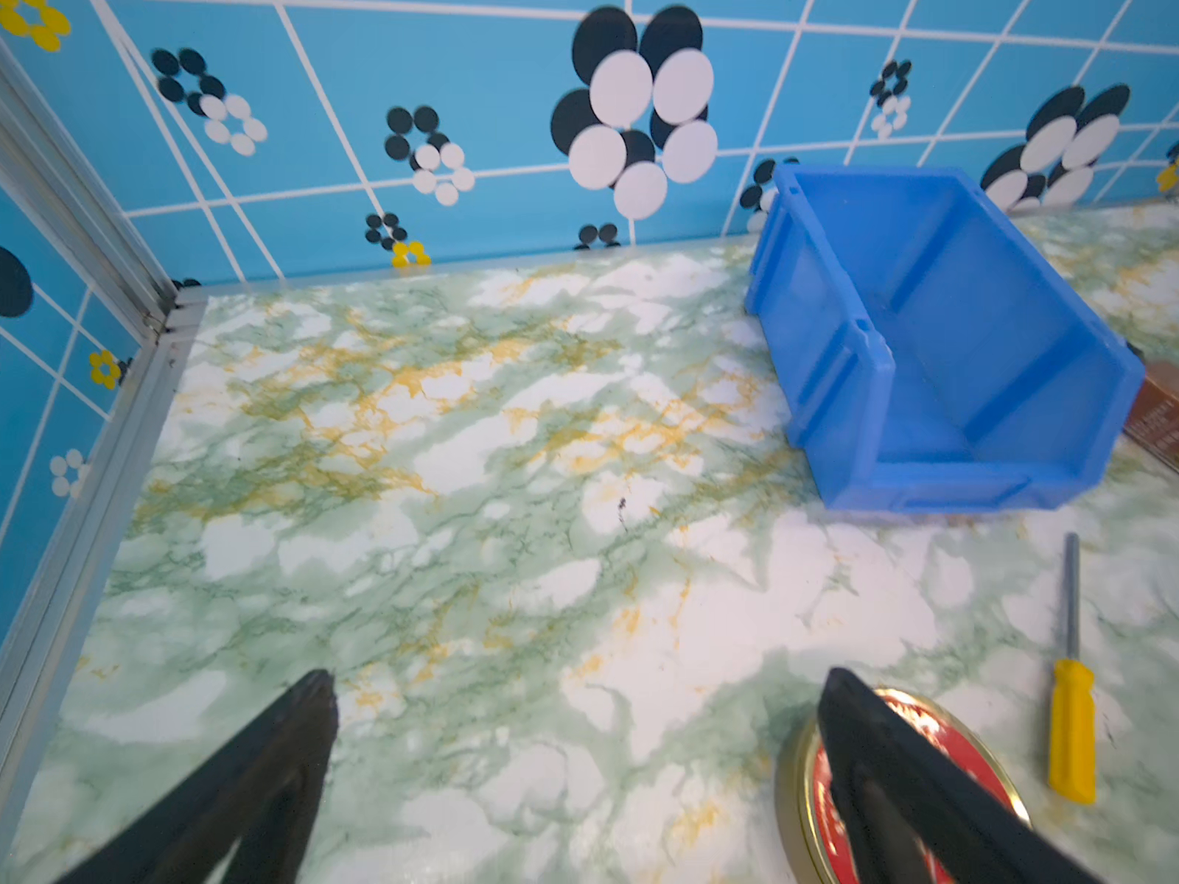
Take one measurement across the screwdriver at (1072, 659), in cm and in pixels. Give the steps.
Physical span ≈ 16.3 cm
Edge pixels: (1072, 532), (1072, 800)
Span in pixels = 800 - 532 = 268 px
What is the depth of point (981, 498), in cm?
31.7
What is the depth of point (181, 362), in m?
0.41
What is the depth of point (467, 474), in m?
0.35
